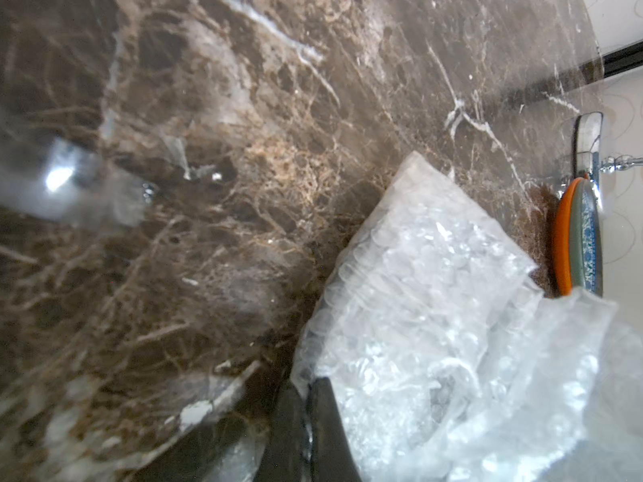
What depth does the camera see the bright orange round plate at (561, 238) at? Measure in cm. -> 29.3 cm
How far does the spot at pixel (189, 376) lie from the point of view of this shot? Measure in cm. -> 8.0 cm
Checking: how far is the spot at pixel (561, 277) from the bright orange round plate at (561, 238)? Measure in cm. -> 3.8 cm
